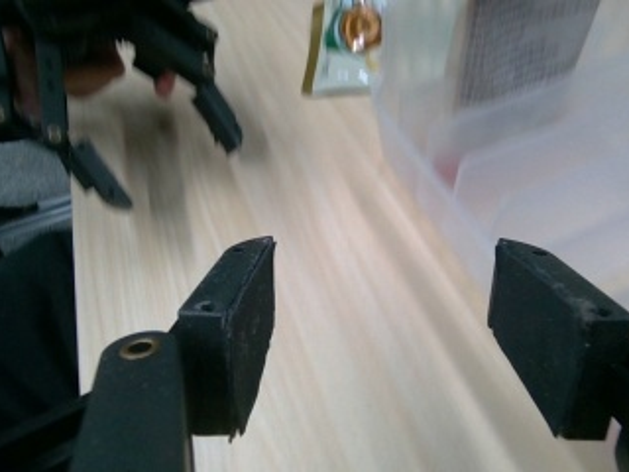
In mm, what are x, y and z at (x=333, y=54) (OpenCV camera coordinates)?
(15, -140, 328)

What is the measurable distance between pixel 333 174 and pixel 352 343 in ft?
0.368

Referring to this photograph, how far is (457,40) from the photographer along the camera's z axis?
0.170m

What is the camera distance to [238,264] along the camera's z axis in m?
0.086

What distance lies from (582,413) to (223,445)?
0.156m

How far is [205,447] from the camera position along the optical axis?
0.610 ft

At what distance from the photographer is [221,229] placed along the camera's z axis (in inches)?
10.11

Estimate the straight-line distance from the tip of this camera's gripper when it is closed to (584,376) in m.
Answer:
0.055

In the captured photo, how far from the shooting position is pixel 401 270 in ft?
0.725

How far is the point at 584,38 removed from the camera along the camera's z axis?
190 mm

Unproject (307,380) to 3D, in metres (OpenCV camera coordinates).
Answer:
(-0.003, 0.066, 0.196)

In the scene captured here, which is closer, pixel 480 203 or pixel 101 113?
pixel 480 203

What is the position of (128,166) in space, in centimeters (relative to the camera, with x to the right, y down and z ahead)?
(-12.7, -4.8, 30.1)

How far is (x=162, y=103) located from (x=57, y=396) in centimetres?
21.7

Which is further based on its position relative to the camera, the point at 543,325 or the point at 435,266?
the point at 435,266

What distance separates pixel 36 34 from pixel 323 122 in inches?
6.50

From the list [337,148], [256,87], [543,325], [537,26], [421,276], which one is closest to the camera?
[543,325]

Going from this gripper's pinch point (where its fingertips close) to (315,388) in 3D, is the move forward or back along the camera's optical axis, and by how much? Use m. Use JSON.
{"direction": "forward", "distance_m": 0.081}

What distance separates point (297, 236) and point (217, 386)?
176 millimetres

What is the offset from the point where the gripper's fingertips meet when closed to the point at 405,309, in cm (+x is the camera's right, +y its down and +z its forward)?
(2.9, 3.0, 9.6)

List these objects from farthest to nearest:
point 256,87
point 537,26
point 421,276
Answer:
point 256,87, point 421,276, point 537,26

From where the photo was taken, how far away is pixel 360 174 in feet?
0.871

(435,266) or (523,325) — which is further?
(435,266)

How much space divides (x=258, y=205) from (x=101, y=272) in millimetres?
97

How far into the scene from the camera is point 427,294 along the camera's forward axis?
0.692 feet

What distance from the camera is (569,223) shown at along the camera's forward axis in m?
0.209

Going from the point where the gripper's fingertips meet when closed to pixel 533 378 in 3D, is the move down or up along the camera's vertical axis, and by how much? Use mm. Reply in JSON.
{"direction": "down", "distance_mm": 21}
